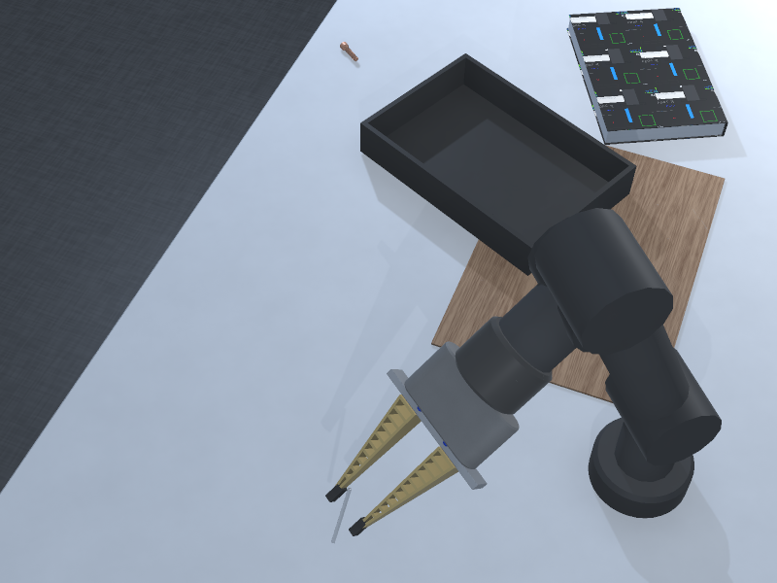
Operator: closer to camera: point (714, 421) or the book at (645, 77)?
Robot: Point (714, 421)
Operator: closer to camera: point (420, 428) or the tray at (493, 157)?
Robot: Point (420, 428)
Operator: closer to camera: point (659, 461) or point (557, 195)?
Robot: Point (659, 461)
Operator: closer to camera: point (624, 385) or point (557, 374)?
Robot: Point (624, 385)
